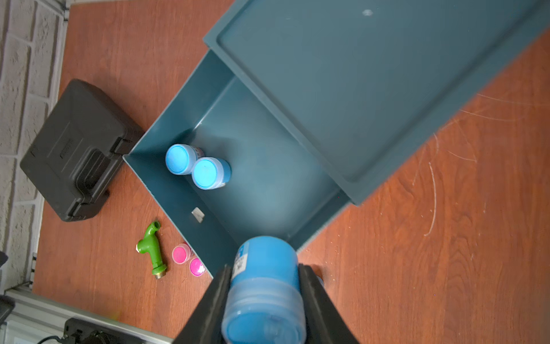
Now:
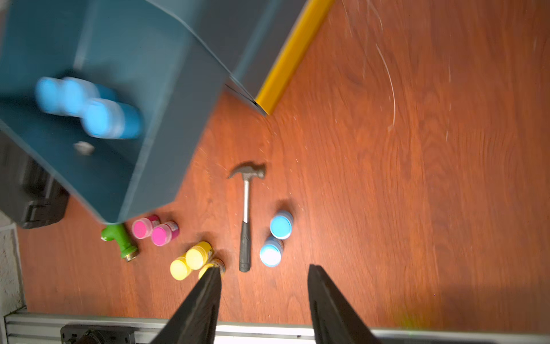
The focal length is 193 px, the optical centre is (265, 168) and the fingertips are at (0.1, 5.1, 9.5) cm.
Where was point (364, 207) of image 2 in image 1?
[389, 294]
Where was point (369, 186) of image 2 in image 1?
[397, 278]
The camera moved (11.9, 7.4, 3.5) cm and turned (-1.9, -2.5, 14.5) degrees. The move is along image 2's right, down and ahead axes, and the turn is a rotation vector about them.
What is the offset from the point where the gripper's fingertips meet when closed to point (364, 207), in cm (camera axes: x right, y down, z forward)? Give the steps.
Match in image 1: (389, 294)
Lens distortion: small
With the camera's turn undone = (389, 294) rotated by (1.9, 2.5, -14.5) degrees = (426, 253)
Disparity in x = 426 - 364 = 62 px
Pixels from centre = 426 - 265 = 161 px
Depth = (focal length × move right - pixels from centre × move ahead) / disparity = (193 × 11.9 - 161 × 3.5) / 62 = (2296.7 - 563.5) / 62 = 1733.2 / 62 = 28.0 cm
Right of the camera ≈ 14.4 cm
Down from the camera ≈ 5.2 cm
Offset = (right, down, depth) - fingertips = (14.4, 5.2, 28.0) - (0.1, 5.1, 9.5) = (14.3, 0.1, 18.5) cm
Between the fingers? no
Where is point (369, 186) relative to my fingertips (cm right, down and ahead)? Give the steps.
Match in image 1: (397, 278)
Lens distortion: small
With the camera's turn undone = (397, 278) rotated by (1.9, 2.5, -14.5) degrees = (431, 235)
Disparity in x = 431 - 369 = 62 px
Pixels from centre = 431 - 265 = 166 px
Depth = (focal length × move right - pixels from centre × move ahead) / disparity = (193 × 11.9 - 166 × 3.5) / 62 = (2296.7 - 581) / 62 = 1715.7 / 62 = 27.7 cm
Right of the camera ≈ 15.0 cm
Down from the camera ≈ 2.4 cm
Offset = (right, down, depth) - fingertips = (15.0, 2.4, 27.7) - (0.1, 5.1, 9.5) = (14.9, -2.7, 18.2) cm
Between the fingers? no
